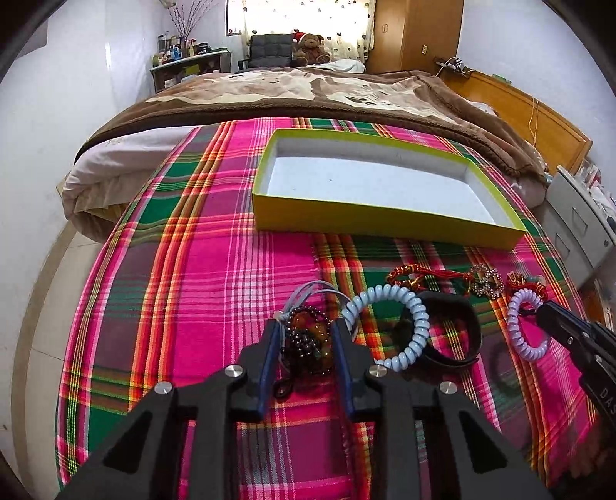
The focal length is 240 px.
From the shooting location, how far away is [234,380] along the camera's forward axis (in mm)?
72

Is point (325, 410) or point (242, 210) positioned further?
point (242, 210)

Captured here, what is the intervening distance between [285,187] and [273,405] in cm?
18.8

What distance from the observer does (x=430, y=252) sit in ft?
0.598

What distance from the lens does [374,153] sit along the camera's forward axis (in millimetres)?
267

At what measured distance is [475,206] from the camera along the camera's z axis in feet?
0.767

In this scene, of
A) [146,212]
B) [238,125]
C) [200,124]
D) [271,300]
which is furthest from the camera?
[200,124]

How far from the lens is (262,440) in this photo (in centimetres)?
9.6

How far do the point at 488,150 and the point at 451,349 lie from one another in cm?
70.0

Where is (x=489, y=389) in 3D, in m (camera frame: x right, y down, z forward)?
(0.129, 0.086, 0.109)

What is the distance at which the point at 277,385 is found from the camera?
114mm

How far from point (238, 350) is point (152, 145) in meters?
0.522

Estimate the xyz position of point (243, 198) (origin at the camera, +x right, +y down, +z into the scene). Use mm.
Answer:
(-57, -63, 211)

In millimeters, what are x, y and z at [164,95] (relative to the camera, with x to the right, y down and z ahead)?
(-518, -632, 595)

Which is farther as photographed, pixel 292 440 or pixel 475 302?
pixel 475 302

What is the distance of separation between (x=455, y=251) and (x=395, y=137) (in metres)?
0.255

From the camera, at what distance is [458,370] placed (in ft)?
0.394

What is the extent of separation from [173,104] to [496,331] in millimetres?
867

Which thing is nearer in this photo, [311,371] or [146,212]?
[311,371]

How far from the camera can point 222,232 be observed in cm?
18.2

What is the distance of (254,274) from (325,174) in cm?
14.4

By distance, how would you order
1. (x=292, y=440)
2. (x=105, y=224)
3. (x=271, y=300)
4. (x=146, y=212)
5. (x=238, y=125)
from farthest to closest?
(x=105, y=224)
(x=238, y=125)
(x=146, y=212)
(x=271, y=300)
(x=292, y=440)

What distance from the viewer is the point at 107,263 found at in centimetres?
15.4
